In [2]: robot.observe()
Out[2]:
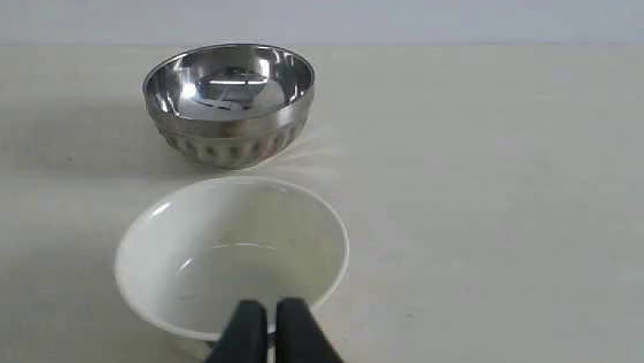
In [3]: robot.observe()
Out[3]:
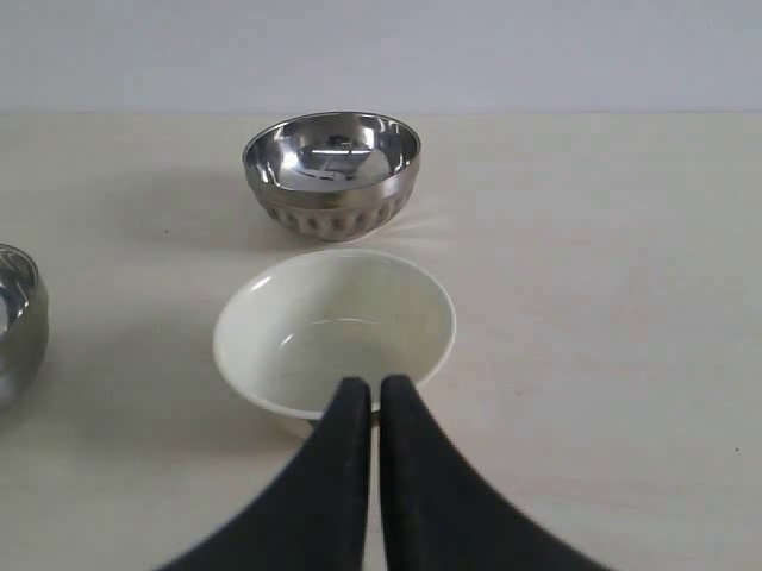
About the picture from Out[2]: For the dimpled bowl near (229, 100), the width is 12.4cm.
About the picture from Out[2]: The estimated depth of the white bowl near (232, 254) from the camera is 37.6cm.
